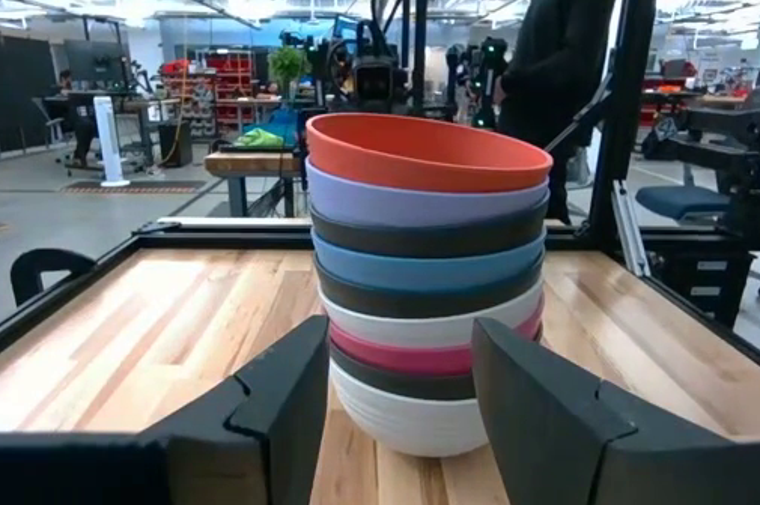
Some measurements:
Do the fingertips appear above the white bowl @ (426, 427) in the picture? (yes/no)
yes
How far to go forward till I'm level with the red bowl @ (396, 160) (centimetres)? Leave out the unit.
13.6
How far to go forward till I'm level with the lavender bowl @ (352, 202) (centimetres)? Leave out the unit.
14.6
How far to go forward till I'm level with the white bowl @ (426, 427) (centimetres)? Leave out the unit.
13.1
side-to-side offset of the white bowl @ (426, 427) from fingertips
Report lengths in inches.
right 1.0
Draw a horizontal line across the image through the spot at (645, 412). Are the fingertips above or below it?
above
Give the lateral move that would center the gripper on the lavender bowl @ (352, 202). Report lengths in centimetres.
left 1.7
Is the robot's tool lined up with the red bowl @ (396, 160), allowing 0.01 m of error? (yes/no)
no
